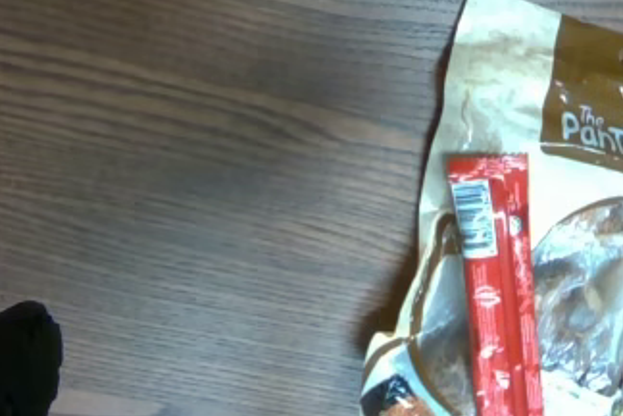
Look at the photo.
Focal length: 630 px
What distance along the pointing axis separates the jaws from the red stick pack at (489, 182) (centimetres)? Leave out the unit.
=> 15.2
How far must I translate sideways so my jaws align with the red stick pack (centimetres)?
=> right by 4.5
